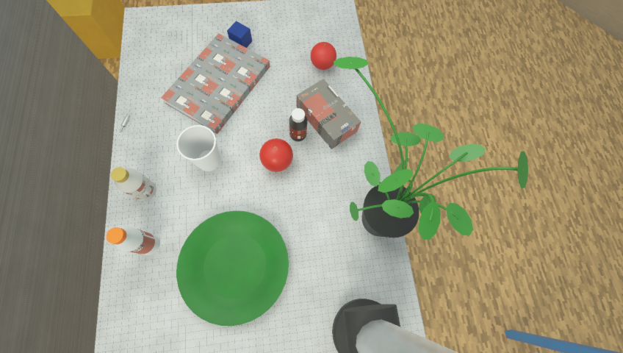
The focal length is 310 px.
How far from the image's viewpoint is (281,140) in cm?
74.1

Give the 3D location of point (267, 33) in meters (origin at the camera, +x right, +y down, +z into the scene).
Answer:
(-0.128, -0.418, 0.918)

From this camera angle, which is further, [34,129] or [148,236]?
[34,129]

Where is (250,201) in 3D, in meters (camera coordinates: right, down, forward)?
(-0.146, 0.059, 0.754)

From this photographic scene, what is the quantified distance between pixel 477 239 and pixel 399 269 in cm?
120.1

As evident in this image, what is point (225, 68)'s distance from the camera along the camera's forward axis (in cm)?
84.1

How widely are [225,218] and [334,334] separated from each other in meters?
0.340

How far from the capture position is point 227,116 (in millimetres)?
806

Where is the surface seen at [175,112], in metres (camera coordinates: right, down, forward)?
(-0.357, -0.168, 0.822)

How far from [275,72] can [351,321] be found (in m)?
0.655

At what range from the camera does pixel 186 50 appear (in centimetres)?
88.6

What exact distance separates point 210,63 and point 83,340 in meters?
0.861

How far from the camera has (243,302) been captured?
0.674 metres

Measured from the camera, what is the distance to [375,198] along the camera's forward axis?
2.165 feet

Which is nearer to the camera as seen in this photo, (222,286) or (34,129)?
(222,286)

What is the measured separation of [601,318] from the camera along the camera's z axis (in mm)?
1589

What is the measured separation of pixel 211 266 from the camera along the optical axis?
0.698 meters

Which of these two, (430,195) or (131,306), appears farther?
(131,306)

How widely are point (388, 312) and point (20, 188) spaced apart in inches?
34.02

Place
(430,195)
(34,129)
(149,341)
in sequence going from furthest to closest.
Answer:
1. (34,129)
2. (149,341)
3. (430,195)

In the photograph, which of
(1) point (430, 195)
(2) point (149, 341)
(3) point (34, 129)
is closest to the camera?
(1) point (430, 195)

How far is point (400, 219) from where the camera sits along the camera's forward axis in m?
0.648

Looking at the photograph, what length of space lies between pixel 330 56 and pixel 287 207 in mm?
416
